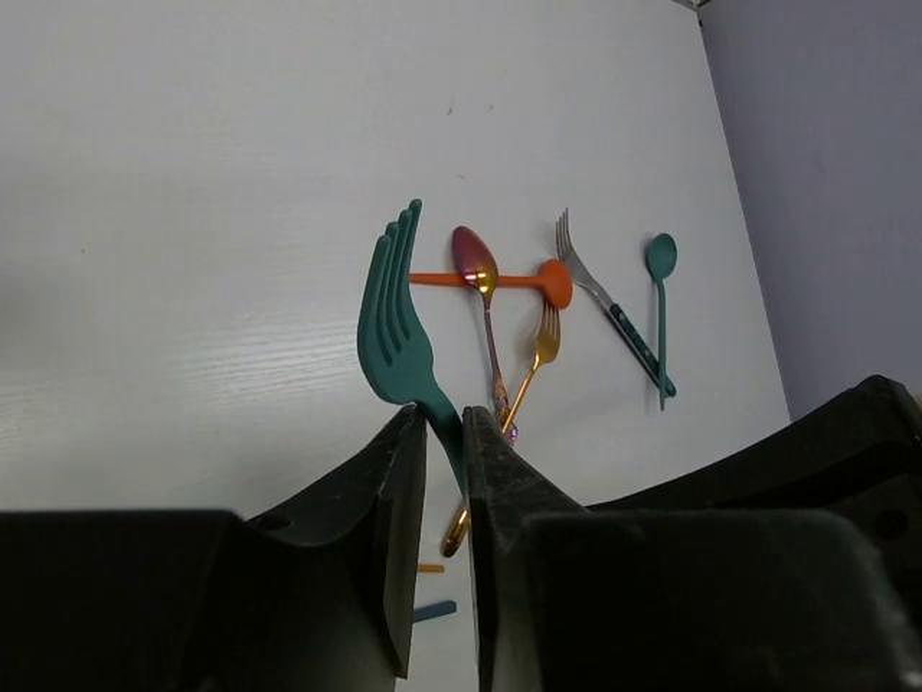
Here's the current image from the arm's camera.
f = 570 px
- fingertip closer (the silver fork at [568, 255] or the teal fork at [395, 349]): The teal fork.
